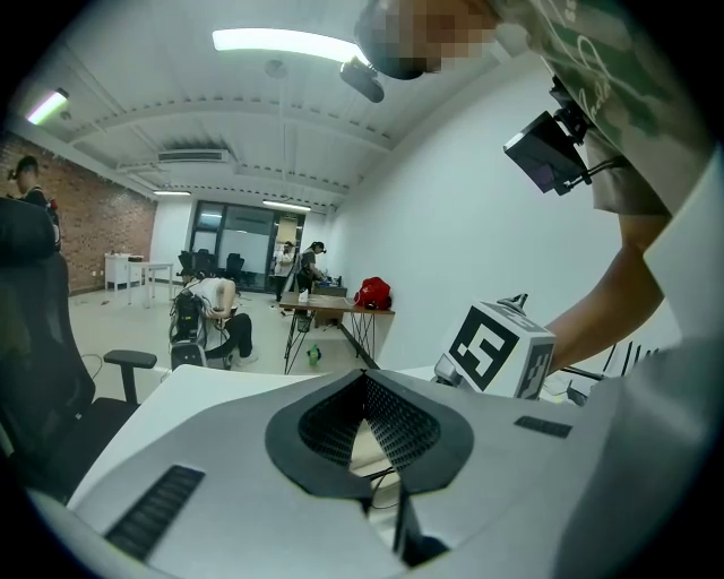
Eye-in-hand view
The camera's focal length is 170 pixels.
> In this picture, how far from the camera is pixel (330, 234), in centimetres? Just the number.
447
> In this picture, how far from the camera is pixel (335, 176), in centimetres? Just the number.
310
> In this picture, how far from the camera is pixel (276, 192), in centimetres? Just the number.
375
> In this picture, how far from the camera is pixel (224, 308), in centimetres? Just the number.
116
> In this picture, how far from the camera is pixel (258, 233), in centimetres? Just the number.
393
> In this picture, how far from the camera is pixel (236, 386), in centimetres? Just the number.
30
